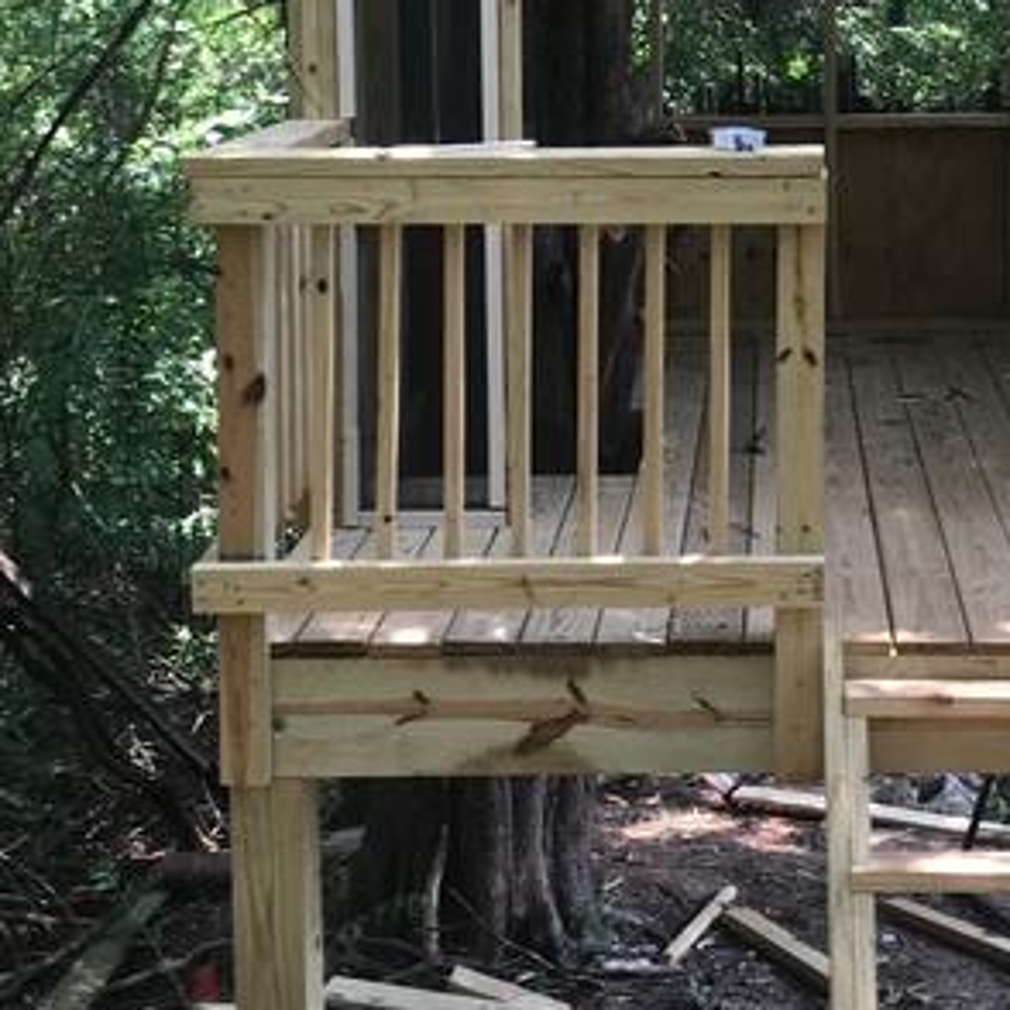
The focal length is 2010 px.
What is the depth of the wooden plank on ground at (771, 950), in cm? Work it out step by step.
Edges: (722, 912), (829, 981)
Actual size ≈ 40.2 cm
Apparent size = √((829 - 722)² + (981 - 912)²) = 127 px
Depth = focal length × actual size / apparent size = 2010 × 40.2 / 127 = 636.2 cm
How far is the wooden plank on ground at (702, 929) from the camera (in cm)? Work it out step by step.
Edges: (735, 885), (664, 964)
Actual size ≈ 34.8 cm
Apparent size = √((735 - 664)² + (964 - 885)²) = 106 px
Depth = focal length × actual size / apparent size = 2010 × 34.8 / 106 = 659.9 cm
